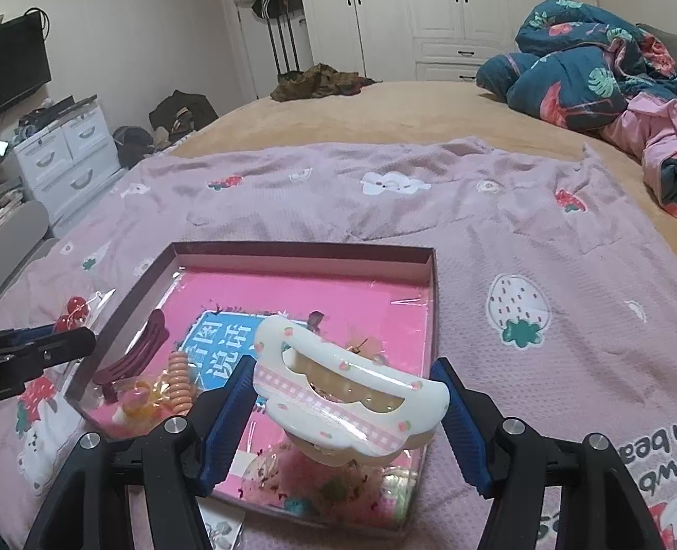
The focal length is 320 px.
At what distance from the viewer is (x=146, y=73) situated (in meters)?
1.66

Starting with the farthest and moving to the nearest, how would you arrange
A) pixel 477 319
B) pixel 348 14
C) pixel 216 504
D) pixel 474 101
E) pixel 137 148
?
pixel 348 14, pixel 137 148, pixel 474 101, pixel 477 319, pixel 216 504

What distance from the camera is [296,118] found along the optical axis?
903mm

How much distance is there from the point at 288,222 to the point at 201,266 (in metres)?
0.12

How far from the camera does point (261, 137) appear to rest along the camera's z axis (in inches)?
31.05

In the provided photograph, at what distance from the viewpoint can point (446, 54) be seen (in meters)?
1.87

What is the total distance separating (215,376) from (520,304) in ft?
0.89

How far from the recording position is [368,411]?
9.2 cm

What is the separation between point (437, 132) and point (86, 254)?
76.7 cm

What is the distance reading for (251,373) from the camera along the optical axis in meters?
0.11

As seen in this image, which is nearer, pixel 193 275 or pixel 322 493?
pixel 322 493

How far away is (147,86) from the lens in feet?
5.61

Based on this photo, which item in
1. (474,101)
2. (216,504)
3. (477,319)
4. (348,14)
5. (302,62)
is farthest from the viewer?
(302,62)

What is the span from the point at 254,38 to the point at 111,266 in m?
3.26

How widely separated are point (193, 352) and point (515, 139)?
74.2 centimetres

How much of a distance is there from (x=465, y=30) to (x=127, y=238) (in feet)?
8.27

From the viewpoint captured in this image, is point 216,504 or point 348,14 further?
point 348,14

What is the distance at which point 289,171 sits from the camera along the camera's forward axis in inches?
19.77

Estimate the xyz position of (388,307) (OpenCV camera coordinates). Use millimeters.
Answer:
(44, 29, 277)

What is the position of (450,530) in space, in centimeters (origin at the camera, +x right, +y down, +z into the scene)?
(6.6, 15.2, 13.3)

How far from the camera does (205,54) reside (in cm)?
220.6

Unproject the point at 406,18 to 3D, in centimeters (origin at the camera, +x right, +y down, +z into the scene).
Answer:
(49.4, -192.0, 174.3)

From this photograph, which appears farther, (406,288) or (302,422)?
(406,288)
